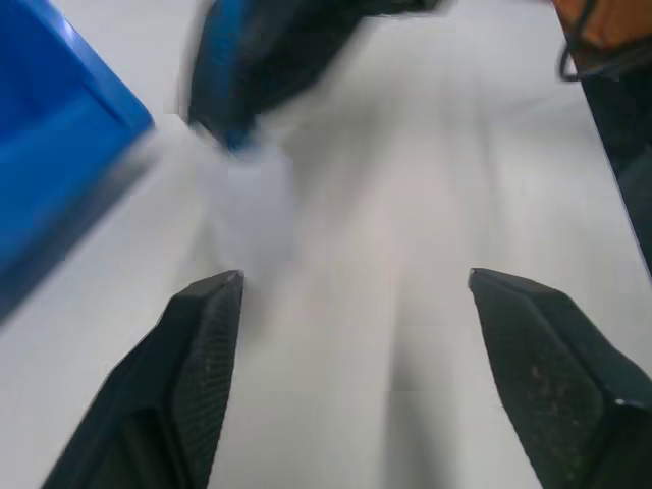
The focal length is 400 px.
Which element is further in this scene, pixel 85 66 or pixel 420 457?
pixel 85 66

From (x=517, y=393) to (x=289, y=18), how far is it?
0.328ft

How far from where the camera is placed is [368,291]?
6.17 inches

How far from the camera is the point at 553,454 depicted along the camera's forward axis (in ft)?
0.221

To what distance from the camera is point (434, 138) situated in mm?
242

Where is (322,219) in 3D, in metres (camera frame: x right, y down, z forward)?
(-0.002, -0.012, 0.181)

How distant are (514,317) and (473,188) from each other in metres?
0.145

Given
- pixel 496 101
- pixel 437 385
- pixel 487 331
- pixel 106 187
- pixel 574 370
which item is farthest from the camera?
pixel 496 101

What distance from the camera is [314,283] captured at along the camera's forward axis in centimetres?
15.6

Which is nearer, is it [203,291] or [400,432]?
[203,291]

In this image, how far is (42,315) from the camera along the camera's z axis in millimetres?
141

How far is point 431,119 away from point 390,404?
191mm

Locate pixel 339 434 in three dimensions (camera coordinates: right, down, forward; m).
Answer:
(0.004, 0.056, 0.120)

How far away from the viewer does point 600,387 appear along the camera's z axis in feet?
0.189

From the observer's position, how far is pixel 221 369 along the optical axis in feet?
0.267

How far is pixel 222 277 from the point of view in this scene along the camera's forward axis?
9.5cm

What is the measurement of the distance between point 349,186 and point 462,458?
0.418 ft

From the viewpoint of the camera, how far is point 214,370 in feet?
0.252

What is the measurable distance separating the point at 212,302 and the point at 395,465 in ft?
0.258

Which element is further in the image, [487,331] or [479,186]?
[479,186]

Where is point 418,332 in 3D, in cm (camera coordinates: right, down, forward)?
(3.3, 3.2, 14.6)

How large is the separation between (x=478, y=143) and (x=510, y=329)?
0.623 feet

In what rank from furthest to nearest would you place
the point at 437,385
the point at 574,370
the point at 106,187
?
the point at 106,187, the point at 437,385, the point at 574,370
